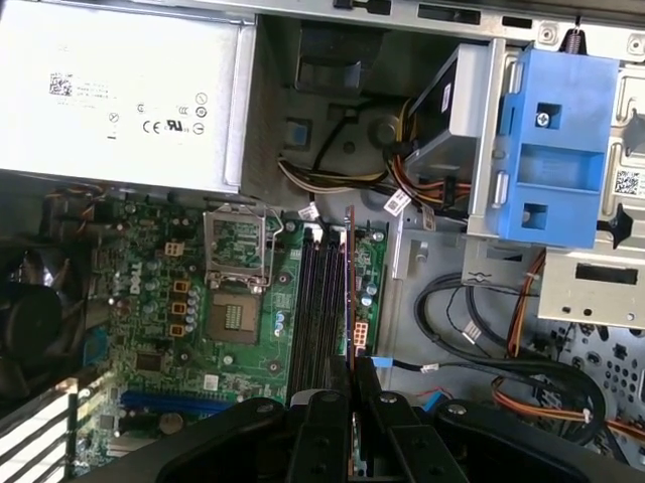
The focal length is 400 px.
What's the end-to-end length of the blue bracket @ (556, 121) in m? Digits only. 0.082
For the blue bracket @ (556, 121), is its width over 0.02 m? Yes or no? yes
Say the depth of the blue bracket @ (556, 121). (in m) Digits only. 0.172
